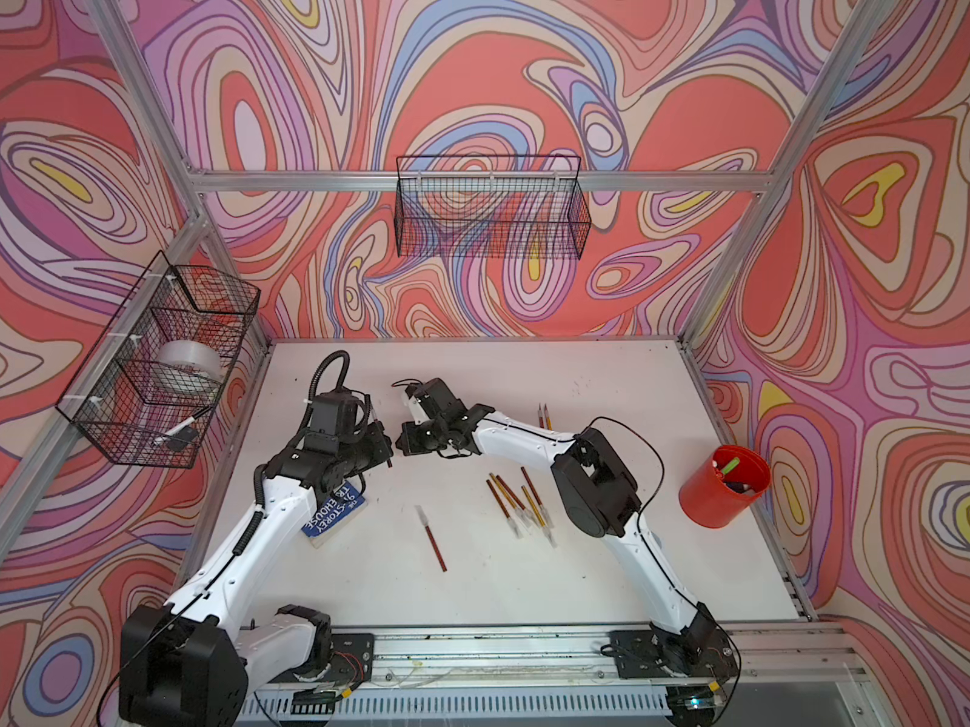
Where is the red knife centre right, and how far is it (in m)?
(548, 521), 0.900 m
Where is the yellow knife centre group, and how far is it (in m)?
(491, 475), 0.962 m
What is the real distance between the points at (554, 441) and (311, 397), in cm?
34.9
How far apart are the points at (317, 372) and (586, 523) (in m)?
0.426
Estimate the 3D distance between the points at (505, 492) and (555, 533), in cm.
12.7
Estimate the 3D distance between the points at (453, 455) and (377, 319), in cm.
52.7
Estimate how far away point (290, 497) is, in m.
0.523
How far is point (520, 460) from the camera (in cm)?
68.9
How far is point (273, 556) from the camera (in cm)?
49.2
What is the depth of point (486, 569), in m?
0.848
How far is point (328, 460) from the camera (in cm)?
58.0
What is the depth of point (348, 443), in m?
0.682
